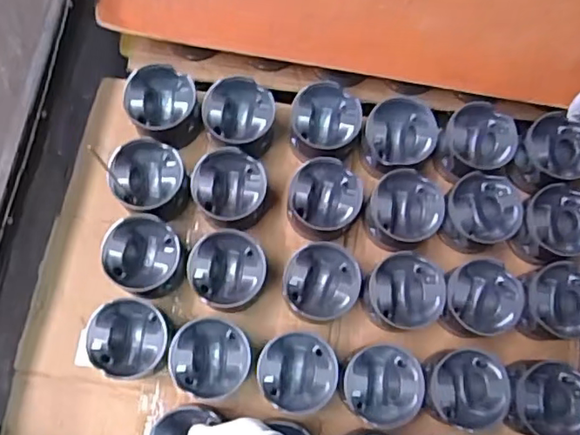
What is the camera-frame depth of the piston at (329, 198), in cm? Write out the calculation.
Opposite edges: (324, 157), (324, 240)
Physical size across the line of sight ≈ 10.3 cm
Apparent size = 240 − 157 = 83 px
Focal length ≈ 570 px
Distance = focal length × physical size / apparent size = 570 × 10.3 / 83 = 70.7 cm
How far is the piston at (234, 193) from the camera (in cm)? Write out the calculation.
Opposite edges: (229, 147), (229, 227)
Physical size across the line of sight ≈ 10.0 cm
Apparent size = 227 − 147 = 80 px
Distance = focal length × physical size / apparent size = 570 × 10.0 / 80 = 71.2 cm
